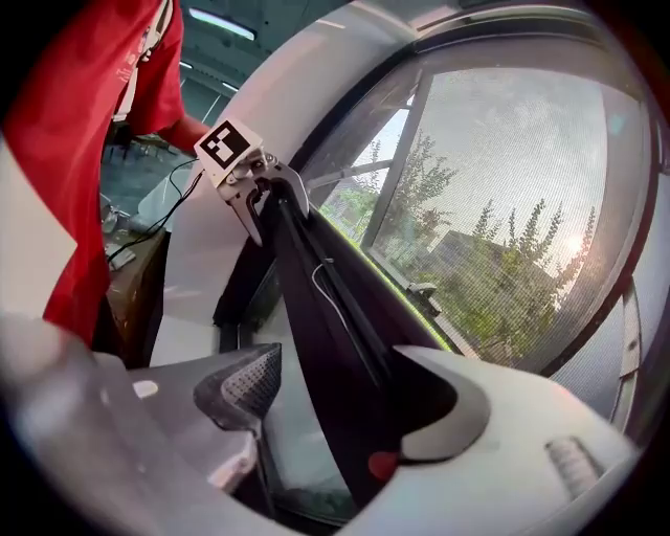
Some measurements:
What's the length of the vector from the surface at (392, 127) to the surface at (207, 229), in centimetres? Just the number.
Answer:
70.0
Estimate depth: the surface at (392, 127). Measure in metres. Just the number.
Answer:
0.422
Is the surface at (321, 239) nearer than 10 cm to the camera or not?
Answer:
No.
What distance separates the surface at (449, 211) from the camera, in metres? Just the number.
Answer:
0.363
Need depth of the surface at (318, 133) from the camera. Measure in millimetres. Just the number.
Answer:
368
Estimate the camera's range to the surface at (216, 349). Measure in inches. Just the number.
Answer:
23.6
